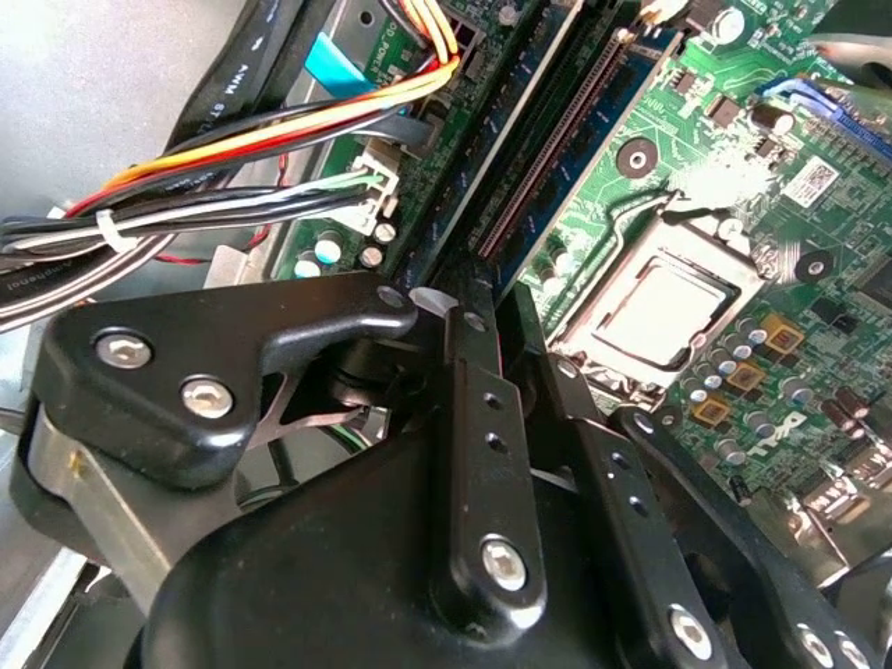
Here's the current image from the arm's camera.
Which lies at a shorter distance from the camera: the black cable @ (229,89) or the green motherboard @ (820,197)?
The black cable.
